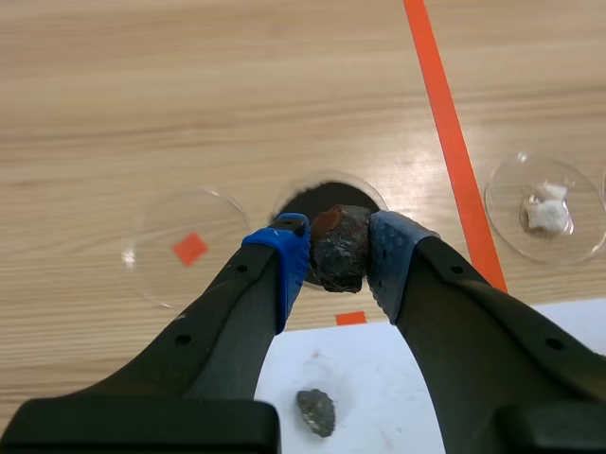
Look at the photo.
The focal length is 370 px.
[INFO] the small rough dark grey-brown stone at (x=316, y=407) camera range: 214mm.
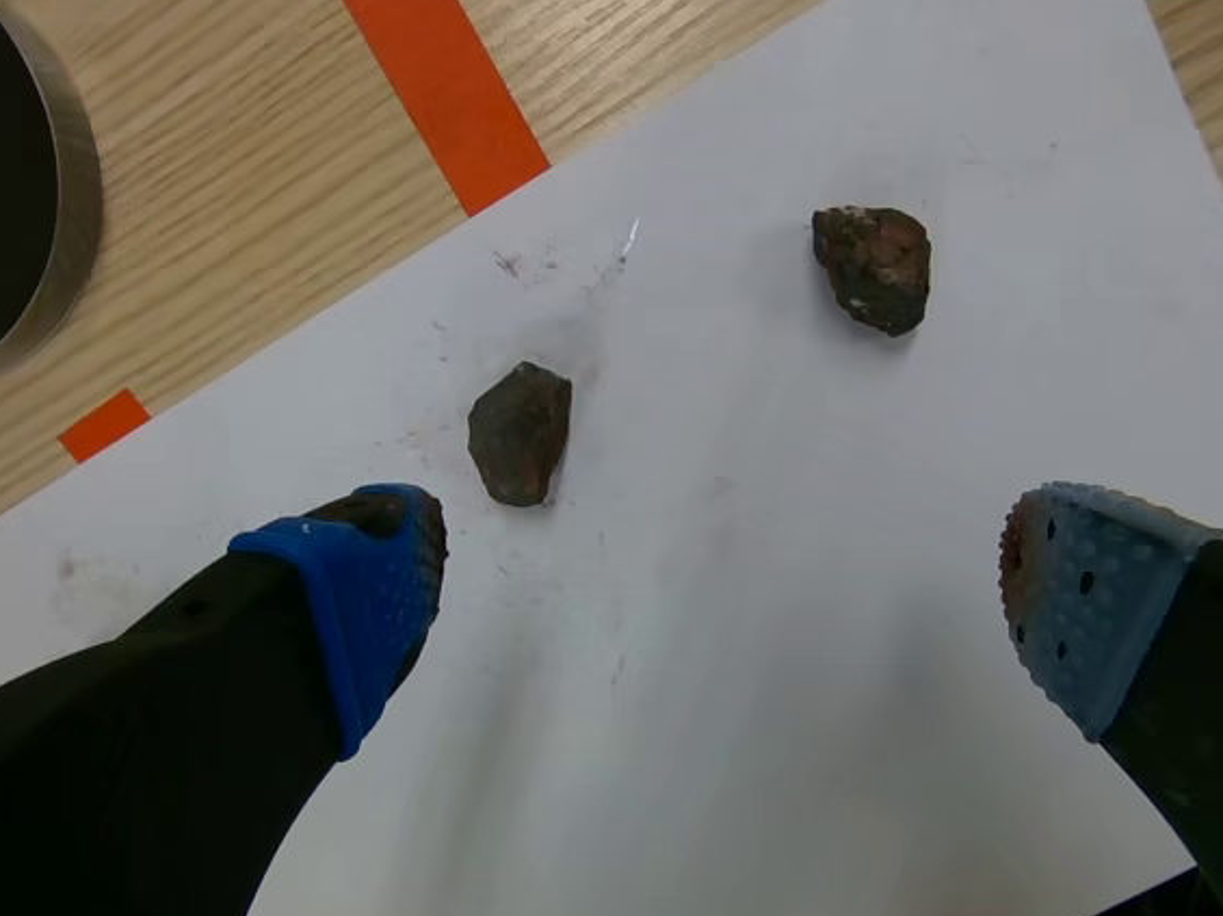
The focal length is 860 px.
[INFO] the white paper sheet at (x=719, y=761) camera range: 196mm.
